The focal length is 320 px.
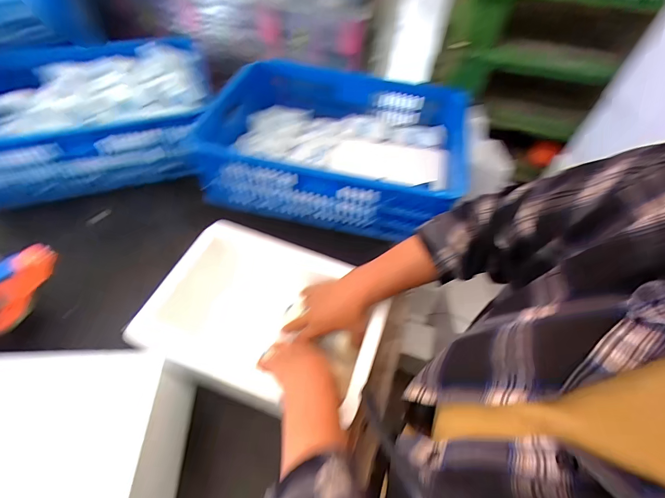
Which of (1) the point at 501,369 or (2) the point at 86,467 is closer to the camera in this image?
(1) the point at 501,369

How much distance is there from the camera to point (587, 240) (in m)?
0.271

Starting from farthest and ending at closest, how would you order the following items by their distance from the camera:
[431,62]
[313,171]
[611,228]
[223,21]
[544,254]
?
[431,62] > [223,21] > [313,171] > [544,254] > [611,228]

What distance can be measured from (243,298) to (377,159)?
581mm

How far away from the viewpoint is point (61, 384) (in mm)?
419

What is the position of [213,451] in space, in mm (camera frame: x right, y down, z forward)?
(-203, 348, 551)

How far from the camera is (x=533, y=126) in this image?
892 millimetres

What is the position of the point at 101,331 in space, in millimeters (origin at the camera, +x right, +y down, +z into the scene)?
(-537, 192, 748)

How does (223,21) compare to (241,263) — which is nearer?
(241,263)

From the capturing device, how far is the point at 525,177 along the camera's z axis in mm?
961

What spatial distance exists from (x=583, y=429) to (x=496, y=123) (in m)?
0.865

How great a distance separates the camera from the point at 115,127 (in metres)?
0.742

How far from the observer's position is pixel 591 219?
265mm

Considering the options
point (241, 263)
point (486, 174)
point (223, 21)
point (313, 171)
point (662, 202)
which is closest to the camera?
point (662, 202)

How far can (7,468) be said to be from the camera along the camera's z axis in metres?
0.374

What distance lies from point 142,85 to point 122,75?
0.214ft

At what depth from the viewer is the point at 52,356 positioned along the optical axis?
1.412ft

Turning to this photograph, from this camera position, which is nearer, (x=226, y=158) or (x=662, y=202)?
(x=662, y=202)

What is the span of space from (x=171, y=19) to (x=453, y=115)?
0.903m

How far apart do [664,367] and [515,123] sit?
87.8 centimetres

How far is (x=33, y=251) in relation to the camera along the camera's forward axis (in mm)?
585

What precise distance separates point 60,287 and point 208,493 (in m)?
0.550

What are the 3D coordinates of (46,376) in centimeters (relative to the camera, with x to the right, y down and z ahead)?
(-37.5, 16.8, 42.1)
